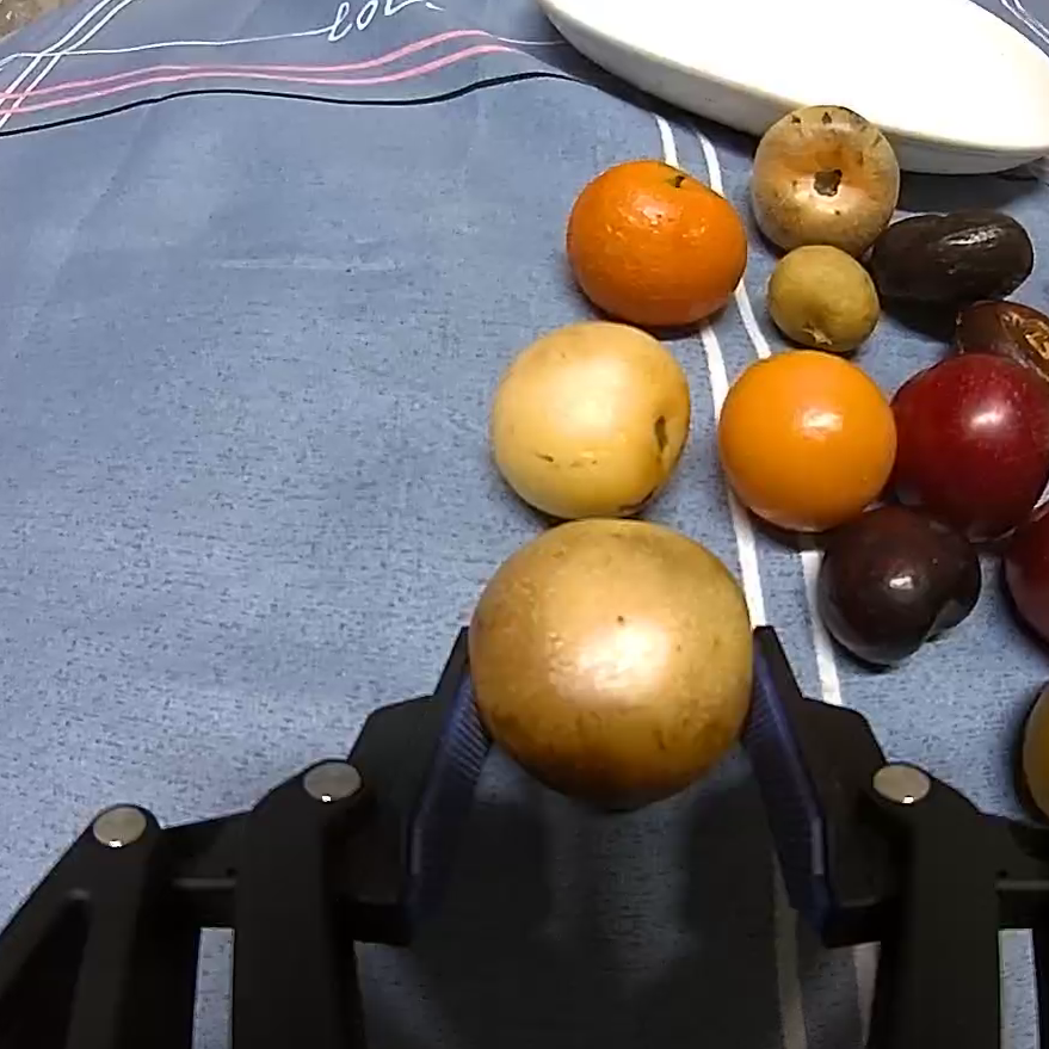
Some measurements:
> The large tan fruit at column 610, row 639 less wide than 2.4in? Write 1 for yes and 0 for no.
1
> When you look at this photo, can you tell me which of the two, the orange at column 656, row 251 or the pale yellow fruit at column 590, row 407, is positioned farther away from the camera that took it?
The orange is the farther one.
> depth of the large tan fruit at column 610, row 639
Round it.
Looks like 4in.
